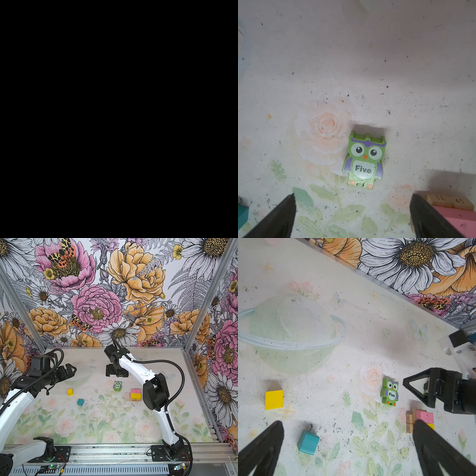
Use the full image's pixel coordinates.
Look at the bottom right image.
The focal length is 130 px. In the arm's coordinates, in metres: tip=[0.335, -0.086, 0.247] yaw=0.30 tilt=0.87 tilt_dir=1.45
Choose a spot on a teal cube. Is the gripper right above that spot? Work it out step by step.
Teal cube: at (308, 442)
Where the gripper would land: (300, 408)
Gap right in the image ≈ 0.016 m
Gap up in the image ≈ -0.056 m
Image right, in the arm's axes = (cos(yaw), sin(yaw)) = (cos(0.30), sin(0.30)) = (0.955, 0.296)
Image up, in the arm's axes = (-sin(yaw), cos(yaw)) = (-0.296, 0.955)
Move = gap right × image right + gap up × image up = 0.016 × (0.955, 0.296) + (-0.056) × (-0.296, 0.955) = (0.032, -0.049) m
New position = tip + move = (0.335, -0.086) + (0.032, -0.049) = (0.367, -0.135) m
Length of the move = √(0.032² + (-0.049)²) = 0.059 m
Lined up (within 0.02 m)? 0.059 ≥ 0.02, so no
